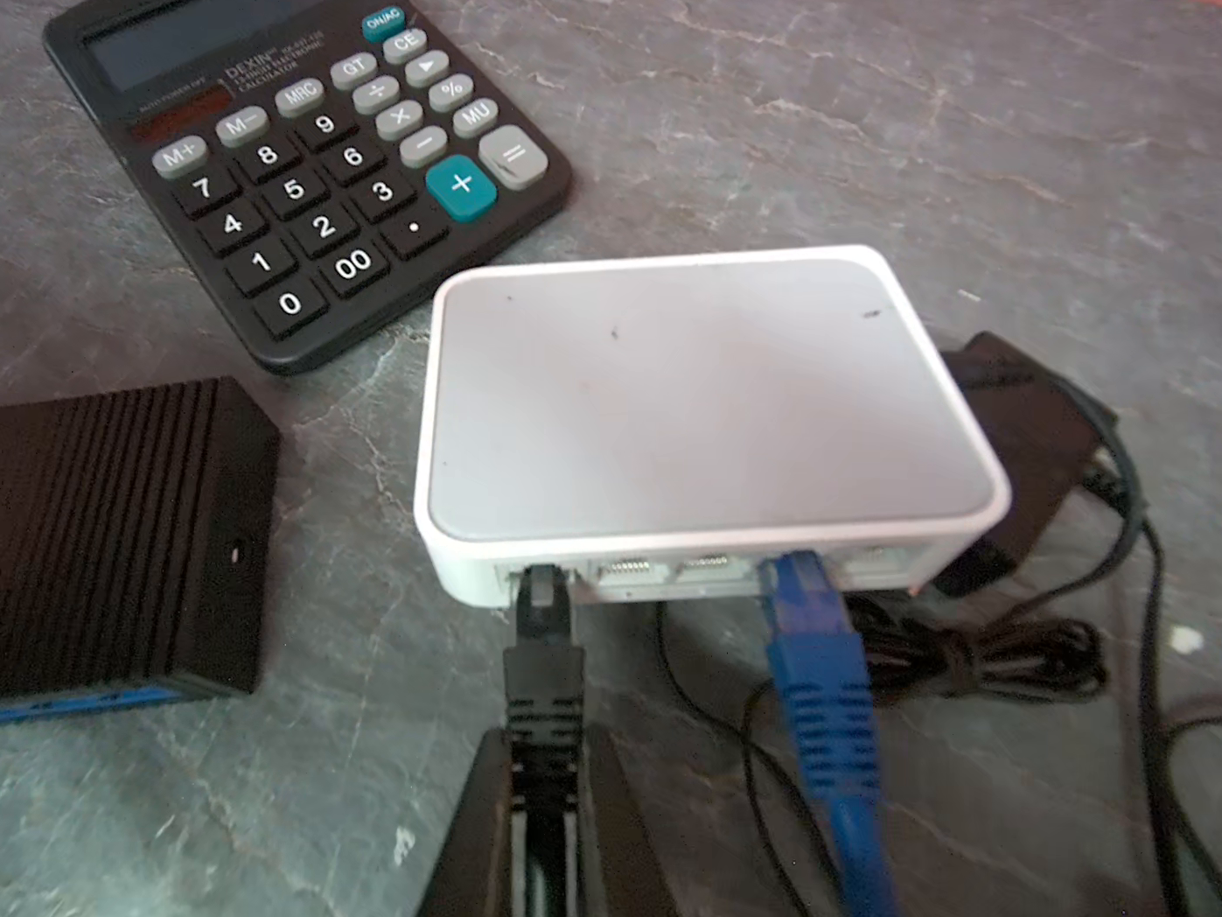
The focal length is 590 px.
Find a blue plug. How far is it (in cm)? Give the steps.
Location: (810, 636)
Opposite edges: (800, 770), (878, 755)
Size in the image = √((878 − 800)² + (770 − 755)²) = 79 px
True size ≈ 1.2 cm
Distance = focal length × true size / size in the image = 590 × 1.2 / 79 = 9.0 cm
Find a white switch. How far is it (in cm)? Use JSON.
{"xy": [705, 408], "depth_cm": 11.6}
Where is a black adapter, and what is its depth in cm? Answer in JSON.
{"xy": [1014, 427], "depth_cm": 13.5}
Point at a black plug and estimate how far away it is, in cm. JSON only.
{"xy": [546, 646], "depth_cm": 9.6}
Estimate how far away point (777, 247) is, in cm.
19.7
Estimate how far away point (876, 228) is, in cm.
20.0
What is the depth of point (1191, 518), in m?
0.150
